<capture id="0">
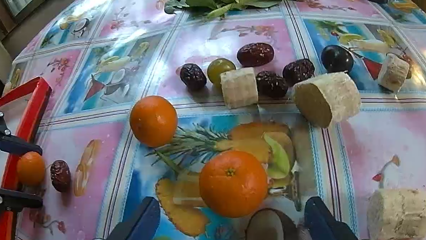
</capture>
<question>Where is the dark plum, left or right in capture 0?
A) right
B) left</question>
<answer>A)</answer>
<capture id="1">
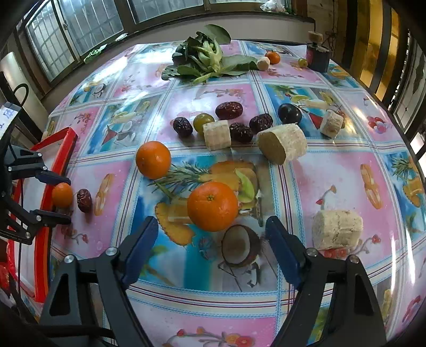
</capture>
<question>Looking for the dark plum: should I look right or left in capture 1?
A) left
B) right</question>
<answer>B)</answer>
